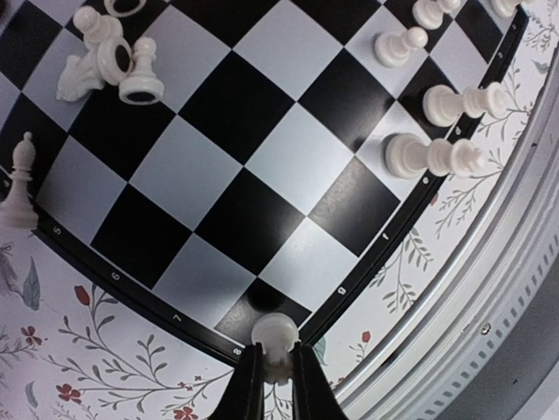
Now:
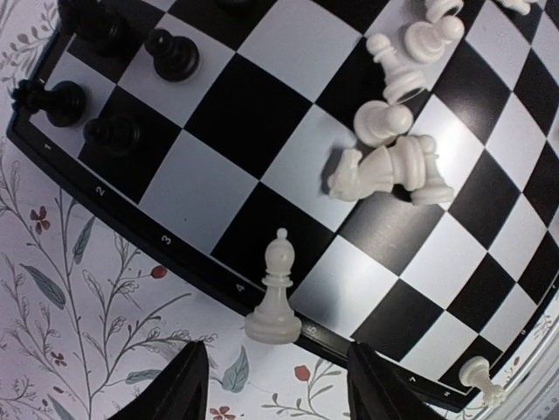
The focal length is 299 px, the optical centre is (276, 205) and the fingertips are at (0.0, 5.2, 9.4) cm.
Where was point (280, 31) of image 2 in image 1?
out of view
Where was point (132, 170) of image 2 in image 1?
out of view
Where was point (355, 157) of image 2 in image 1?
[74, 60]
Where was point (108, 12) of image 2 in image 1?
out of view
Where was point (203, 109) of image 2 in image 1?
out of view
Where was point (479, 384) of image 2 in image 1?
[260, 342]
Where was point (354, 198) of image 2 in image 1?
[72, 96]
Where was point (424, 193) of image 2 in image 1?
[121, 84]
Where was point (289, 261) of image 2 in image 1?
[29, 158]
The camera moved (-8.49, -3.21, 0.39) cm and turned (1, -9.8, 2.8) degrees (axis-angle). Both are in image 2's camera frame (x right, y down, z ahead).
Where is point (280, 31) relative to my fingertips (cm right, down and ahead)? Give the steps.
In image 1: out of view, so can't triangulate
Depth by eye ~ 8.9 cm
Right of the camera ~ 0.1 cm
Down from the camera ~ -5.9 cm
From the fingertips = (right, down, depth) - fingertips = (0.1, -5.9, 8.9) - (0.0, 5.2, 9.4) = (0.1, -11.1, -0.5) cm
If I closed now, would that point be between the fingertips? no
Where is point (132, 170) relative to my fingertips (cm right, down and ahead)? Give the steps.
In image 1: out of view, so can't triangulate
Depth by eye ~ 9.6 cm
Right of the camera ~ -5.1 cm
Down from the camera ~ -1.3 cm
From the fingertips = (right, down, depth) - fingertips = (-5.1, -1.3, 9.6) - (0.0, 5.2, 9.4) = (-5.1, -6.5, 0.2) cm
If I closed now, would that point be between the fingertips? no
